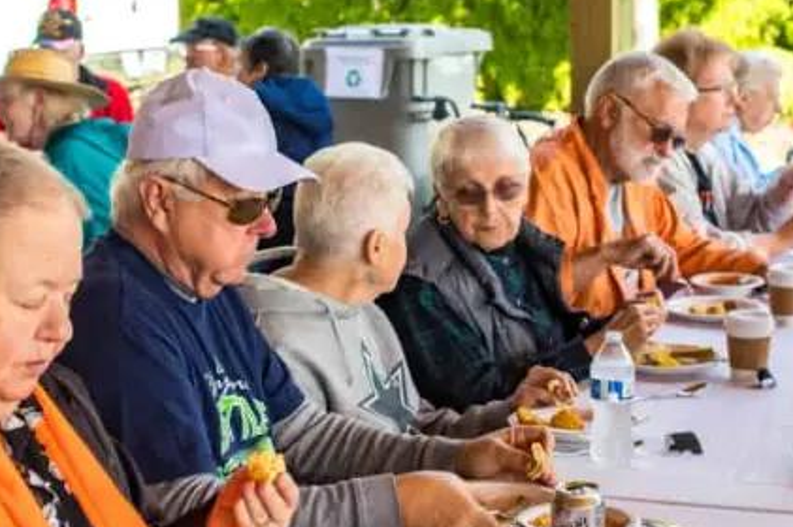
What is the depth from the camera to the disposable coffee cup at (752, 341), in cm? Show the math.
Opposite edges: (748, 307), (756, 384)
True size across the view ≈ 17.8 cm
Size in pixels = √((756 − 748)² + (384 − 307)²) = 77 px
Focal length ≈ 1740 px
Depth = focal length × true size ÷ size in pixels = 1740 × 17.8 ÷ 77 = 402.2 cm
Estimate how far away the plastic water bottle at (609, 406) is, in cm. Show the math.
Opposite edges: (611, 330), (611, 467)
True size across the view ≈ 26.2 cm
Size in pixels = 467 − 330 = 137 px
Depth = focal length × true size ÷ size in pixels = 1740 × 26.2 ÷ 137 = 332.8 cm
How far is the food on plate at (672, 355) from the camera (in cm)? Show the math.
Opposite edges: (638, 355), (716, 358)
True size across the view ≈ 18.5 cm
Size in pixels = √((716 − 638)² + (358 − 355)²) = 78 px
Depth = focal length × true size ÷ size in pixels = 1740 × 18.5 ÷ 78 = 412.7 cm
